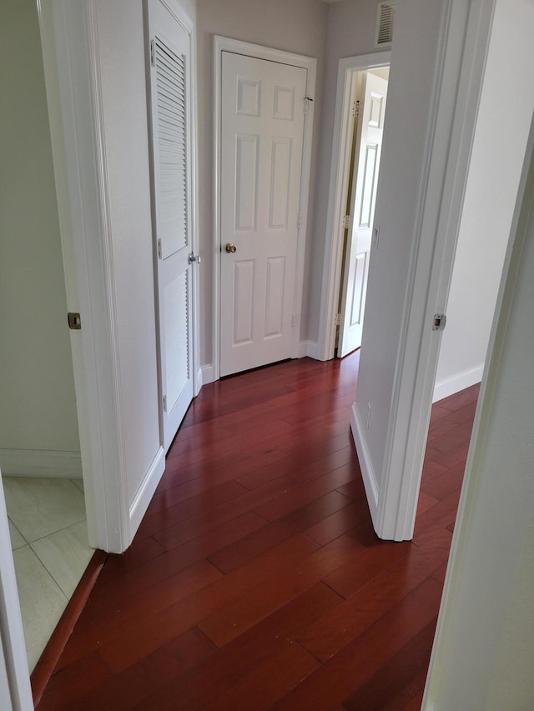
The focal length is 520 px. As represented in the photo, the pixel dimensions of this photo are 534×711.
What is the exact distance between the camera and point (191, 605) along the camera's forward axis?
5.82 ft

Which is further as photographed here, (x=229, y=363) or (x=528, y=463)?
(x=229, y=363)

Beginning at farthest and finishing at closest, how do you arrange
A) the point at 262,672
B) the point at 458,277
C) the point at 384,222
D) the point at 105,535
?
the point at 458,277
the point at 384,222
the point at 105,535
the point at 262,672

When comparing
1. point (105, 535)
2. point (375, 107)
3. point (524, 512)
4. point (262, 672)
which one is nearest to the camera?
point (524, 512)

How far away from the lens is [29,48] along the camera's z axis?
194 centimetres

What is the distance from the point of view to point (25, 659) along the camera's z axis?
1065 millimetres

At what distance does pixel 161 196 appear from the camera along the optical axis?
235 cm

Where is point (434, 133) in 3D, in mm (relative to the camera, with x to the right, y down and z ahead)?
(527, -699, 1645)

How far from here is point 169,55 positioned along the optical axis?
239cm

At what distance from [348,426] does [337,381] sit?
0.70m

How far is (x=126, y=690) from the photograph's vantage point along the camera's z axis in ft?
4.83

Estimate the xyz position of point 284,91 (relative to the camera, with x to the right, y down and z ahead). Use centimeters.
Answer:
(12, -172, 340)

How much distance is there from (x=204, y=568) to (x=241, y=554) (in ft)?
0.51

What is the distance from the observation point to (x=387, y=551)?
2076 millimetres

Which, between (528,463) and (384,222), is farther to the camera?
(384,222)

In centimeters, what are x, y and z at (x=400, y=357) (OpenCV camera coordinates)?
(49, 1, 191)

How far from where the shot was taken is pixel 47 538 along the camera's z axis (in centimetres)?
204

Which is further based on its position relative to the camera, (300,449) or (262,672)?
(300,449)

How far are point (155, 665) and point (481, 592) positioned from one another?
3.30ft

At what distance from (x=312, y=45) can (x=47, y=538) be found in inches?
131

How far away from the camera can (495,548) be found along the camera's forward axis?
1.03 meters

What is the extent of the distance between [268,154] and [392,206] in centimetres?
149

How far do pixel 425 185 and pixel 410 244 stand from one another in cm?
25
